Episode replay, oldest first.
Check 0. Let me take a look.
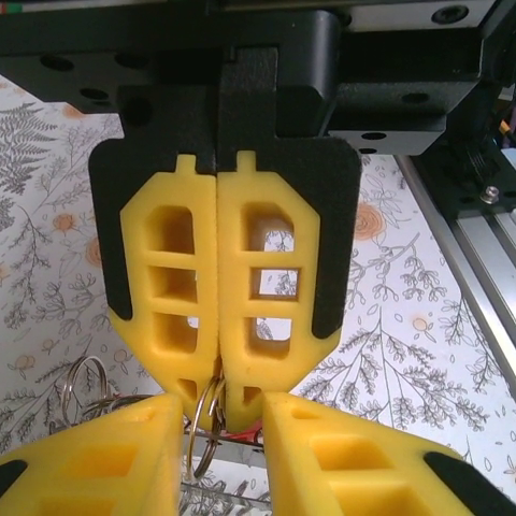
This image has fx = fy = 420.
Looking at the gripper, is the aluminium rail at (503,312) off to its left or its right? right
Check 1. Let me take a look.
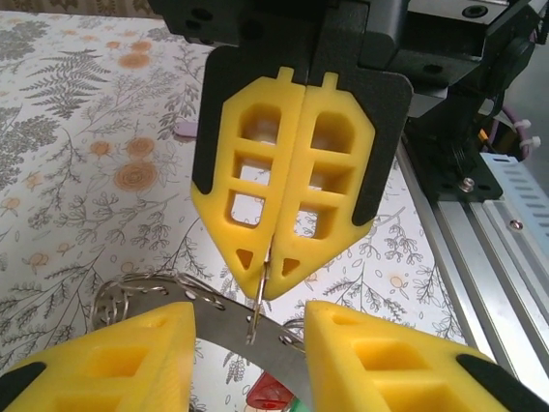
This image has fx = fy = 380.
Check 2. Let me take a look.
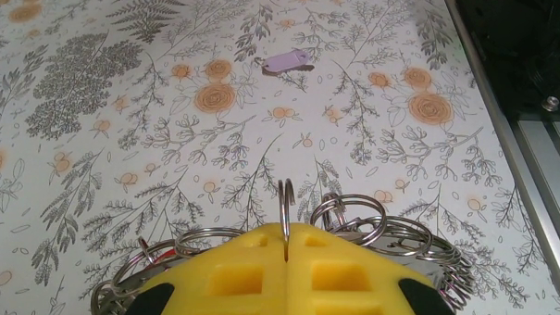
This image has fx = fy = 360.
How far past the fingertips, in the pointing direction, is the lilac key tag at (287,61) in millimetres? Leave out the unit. 292
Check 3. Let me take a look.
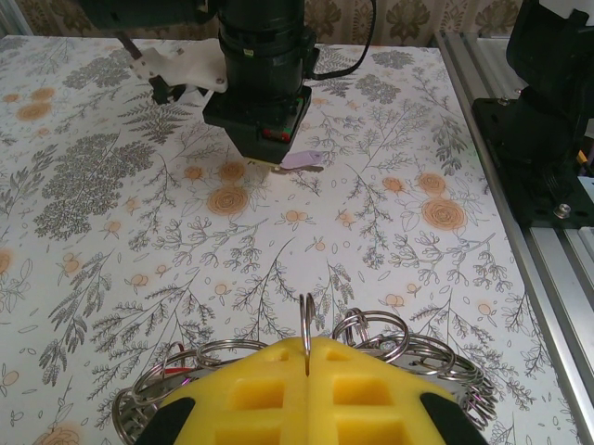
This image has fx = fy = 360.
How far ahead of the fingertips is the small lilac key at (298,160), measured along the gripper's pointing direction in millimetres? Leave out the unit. 303
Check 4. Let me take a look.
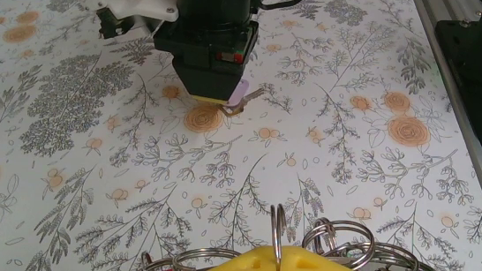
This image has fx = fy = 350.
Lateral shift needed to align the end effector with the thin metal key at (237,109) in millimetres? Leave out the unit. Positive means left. 37
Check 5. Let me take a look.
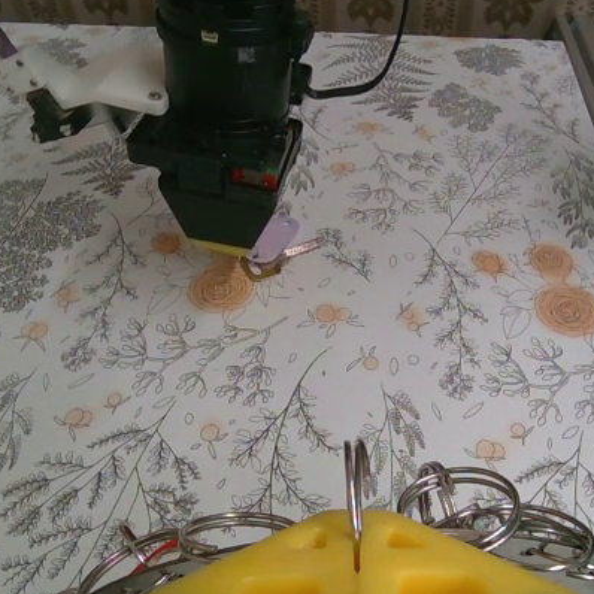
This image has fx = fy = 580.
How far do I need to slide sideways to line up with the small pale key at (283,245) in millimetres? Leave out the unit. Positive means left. 42
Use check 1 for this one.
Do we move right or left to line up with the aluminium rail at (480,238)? right
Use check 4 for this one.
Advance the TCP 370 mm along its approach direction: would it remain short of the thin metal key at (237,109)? No
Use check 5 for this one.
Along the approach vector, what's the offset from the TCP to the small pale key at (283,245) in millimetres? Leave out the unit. 278
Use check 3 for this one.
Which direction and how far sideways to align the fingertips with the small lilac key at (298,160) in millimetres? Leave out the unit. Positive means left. 5
